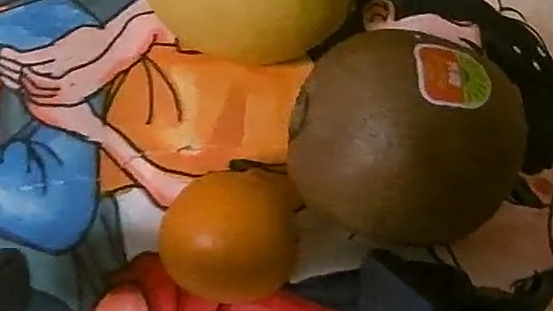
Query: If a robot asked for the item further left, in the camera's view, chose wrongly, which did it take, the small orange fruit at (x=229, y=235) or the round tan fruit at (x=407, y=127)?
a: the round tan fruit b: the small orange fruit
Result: a
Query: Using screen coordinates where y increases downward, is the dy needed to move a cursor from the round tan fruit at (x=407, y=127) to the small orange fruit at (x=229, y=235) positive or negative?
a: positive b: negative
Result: a
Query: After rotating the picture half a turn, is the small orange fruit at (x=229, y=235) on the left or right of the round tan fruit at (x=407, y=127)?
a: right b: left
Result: a
